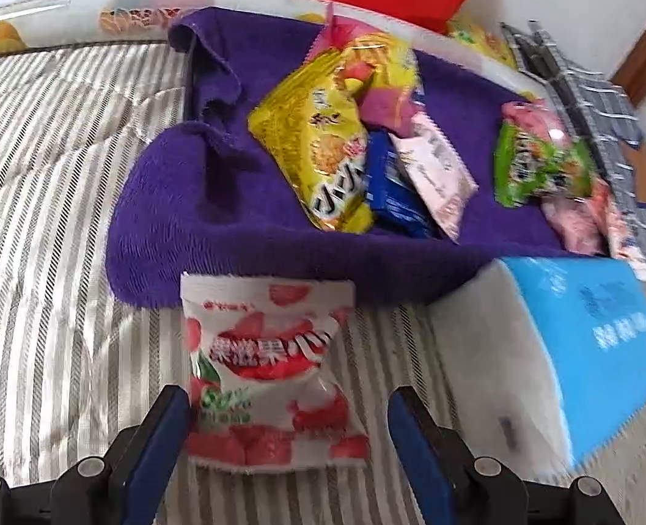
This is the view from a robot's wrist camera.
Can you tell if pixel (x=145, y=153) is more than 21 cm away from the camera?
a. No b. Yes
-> a.
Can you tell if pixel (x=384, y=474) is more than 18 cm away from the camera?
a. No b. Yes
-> a.
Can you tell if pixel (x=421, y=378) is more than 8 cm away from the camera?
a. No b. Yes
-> b.
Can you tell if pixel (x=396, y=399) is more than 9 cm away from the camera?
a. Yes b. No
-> a.
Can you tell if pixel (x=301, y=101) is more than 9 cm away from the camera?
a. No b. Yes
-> b.
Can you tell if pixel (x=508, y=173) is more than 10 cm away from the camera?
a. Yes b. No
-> a.
